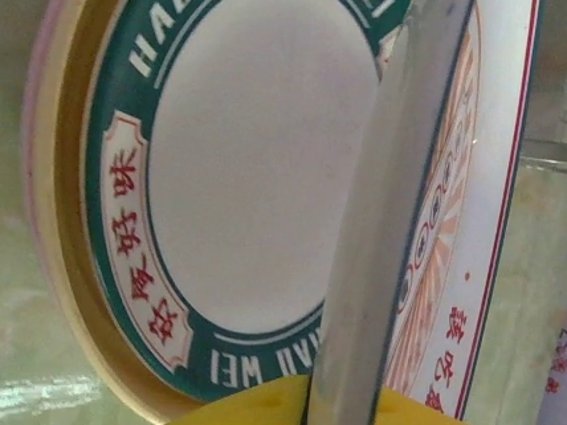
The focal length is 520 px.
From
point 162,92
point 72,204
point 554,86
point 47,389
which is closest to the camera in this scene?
point 72,204

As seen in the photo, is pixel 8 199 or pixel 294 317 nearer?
pixel 8 199

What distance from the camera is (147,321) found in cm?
15.0

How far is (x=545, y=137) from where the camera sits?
261 millimetres

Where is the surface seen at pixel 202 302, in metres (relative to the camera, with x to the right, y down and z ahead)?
(-0.027, 0.030, 0.176)

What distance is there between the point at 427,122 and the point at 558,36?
0.249 metres

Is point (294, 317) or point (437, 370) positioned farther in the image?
point (294, 317)

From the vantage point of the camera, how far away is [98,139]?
4.94 inches

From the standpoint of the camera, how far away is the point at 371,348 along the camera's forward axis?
0.189 feet

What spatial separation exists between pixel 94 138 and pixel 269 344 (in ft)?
0.360

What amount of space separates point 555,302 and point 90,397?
584 mm

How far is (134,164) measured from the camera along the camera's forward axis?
14.2cm

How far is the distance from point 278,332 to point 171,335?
0.059 m

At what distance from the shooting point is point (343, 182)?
231 millimetres

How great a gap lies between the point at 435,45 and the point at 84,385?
0.539 feet

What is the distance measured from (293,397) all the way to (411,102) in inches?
1.91

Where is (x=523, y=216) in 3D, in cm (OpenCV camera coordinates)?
(22.1, 0.4, 46.2)

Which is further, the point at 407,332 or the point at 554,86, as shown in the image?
the point at 554,86

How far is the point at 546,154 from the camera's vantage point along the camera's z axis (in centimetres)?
25.6

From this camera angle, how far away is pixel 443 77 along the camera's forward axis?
6.1cm

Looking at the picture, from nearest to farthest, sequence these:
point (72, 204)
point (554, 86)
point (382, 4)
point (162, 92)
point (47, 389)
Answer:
1. point (72, 204)
2. point (162, 92)
3. point (47, 389)
4. point (382, 4)
5. point (554, 86)

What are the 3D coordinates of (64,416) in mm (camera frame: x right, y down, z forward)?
(-72, 67, 176)

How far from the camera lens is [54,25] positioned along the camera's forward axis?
0.113 m
